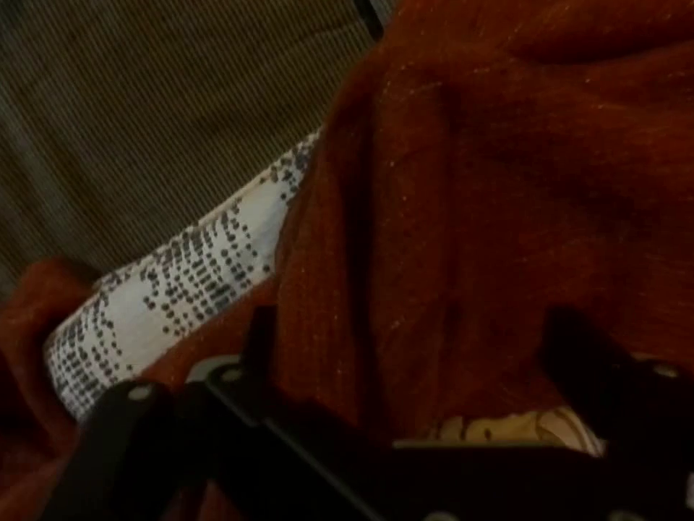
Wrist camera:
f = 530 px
Input: For this image, determine the depth of pixel (129, 349).
a) 185 mm b) 707 mm c) 362 mm d) 95 mm
Output: c) 362 mm
Input: What is the distance between the camera and pixel (165, 142)?
a) 274 mm b) 490 mm c) 875 mm d) 153 mm
Output: b) 490 mm
Input: Can you tell how far pixel (9, 131) is from the camera?
a) 480 mm b) 291 mm
Output: a) 480 mm
